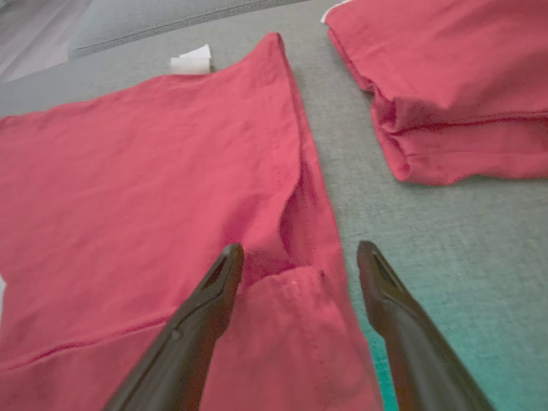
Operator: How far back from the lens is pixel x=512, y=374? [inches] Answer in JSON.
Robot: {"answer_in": 3.2}
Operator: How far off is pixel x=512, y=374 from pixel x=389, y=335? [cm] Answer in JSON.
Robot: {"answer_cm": 5.3}
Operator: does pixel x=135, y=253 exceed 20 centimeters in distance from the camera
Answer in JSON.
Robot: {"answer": false}
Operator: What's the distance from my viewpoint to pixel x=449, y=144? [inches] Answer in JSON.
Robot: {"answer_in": 4.8}
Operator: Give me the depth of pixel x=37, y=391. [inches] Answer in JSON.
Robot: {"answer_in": 3.7}
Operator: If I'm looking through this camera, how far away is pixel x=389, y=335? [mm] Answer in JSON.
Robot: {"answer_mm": 71}
